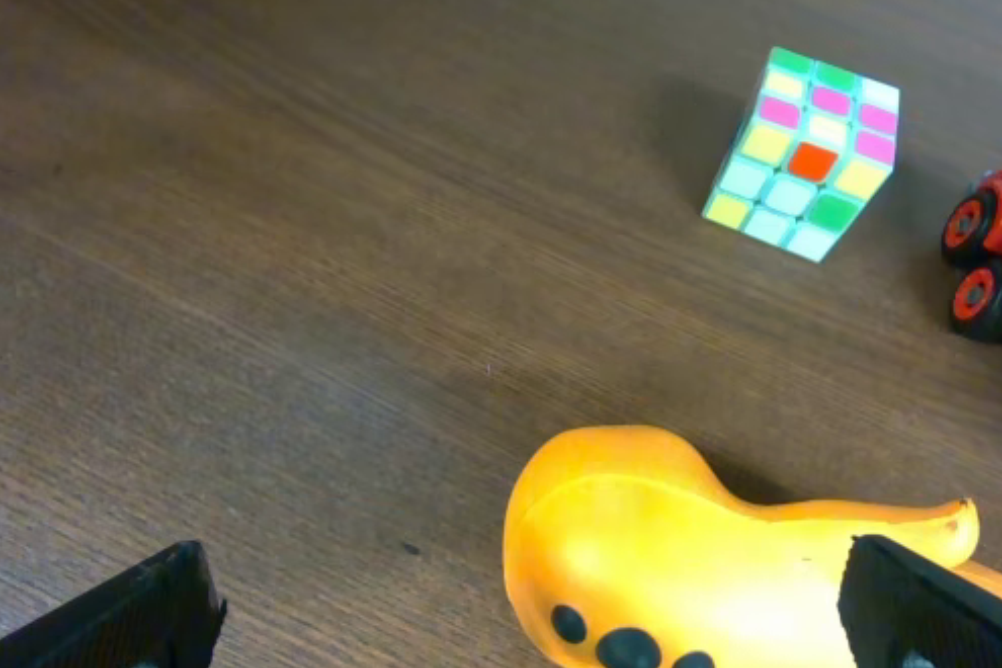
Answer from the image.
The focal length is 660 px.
How wide is the multicoloured puzzle cube from the gripper's point of view? Use cm. A rough figure will do. 6 cm.
How far is the yellow toy animal from where the picture was taken? Use cm. A rough figure will do. 15 cm.
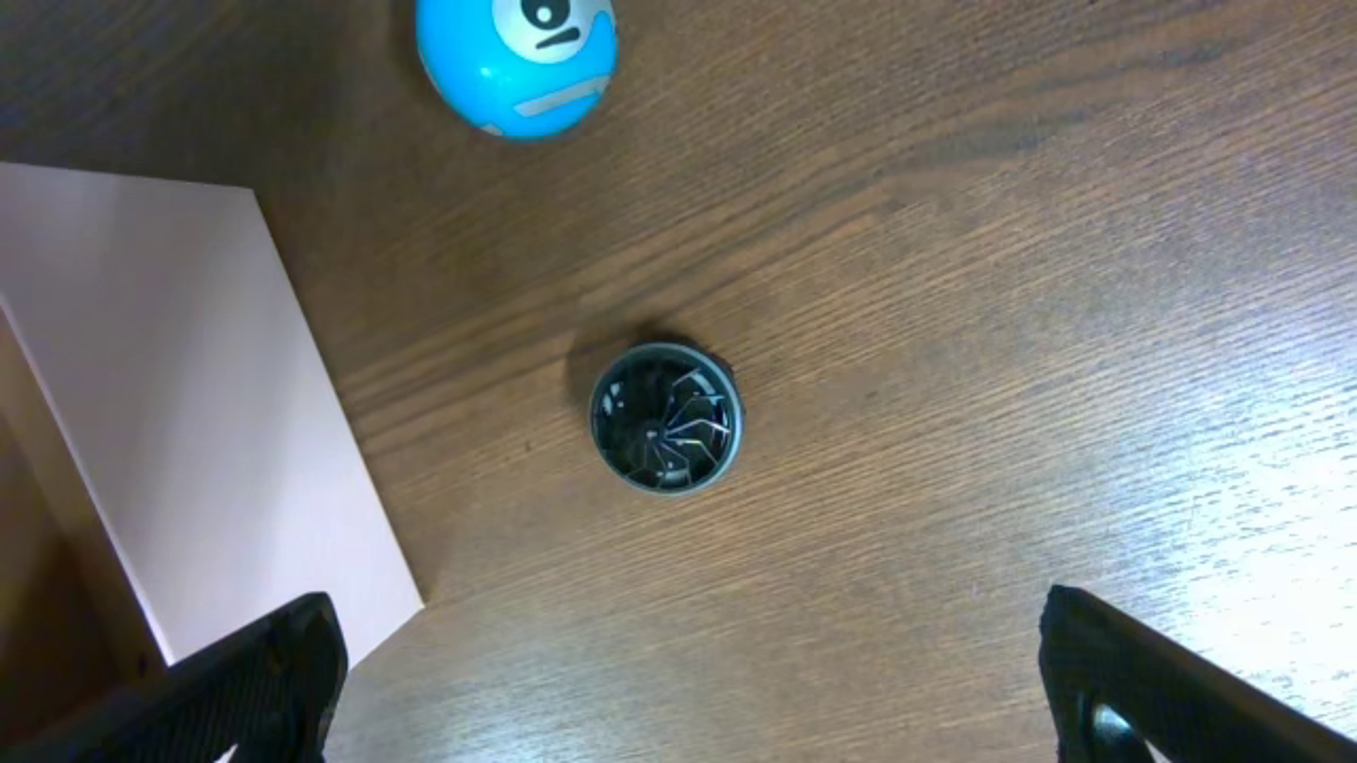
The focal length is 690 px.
How wide is the black round wheel from the gripper's point of view? Use cm. A rough figure will do. 5 cm.
How far is the black round wheel from where the picture was taken? Use cm. A rough figure will do. 23 cm.
